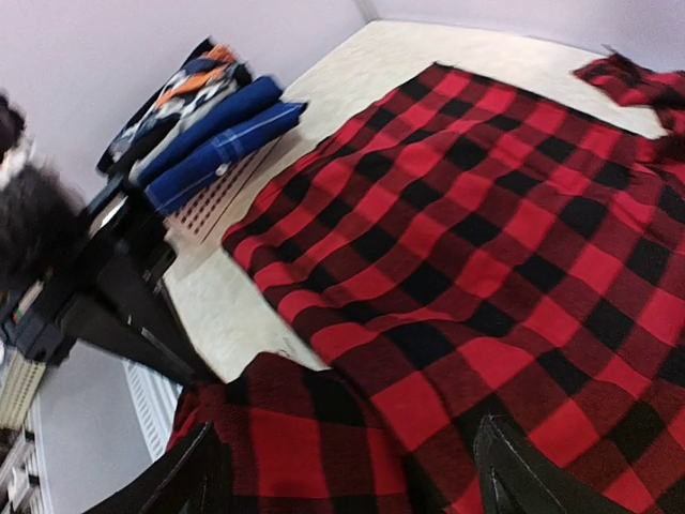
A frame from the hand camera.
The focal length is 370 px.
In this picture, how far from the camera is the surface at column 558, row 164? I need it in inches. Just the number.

13.5

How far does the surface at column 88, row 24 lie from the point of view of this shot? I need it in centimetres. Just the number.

45.4

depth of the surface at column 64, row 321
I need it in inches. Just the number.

4.7

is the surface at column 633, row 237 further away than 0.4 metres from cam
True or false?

False.

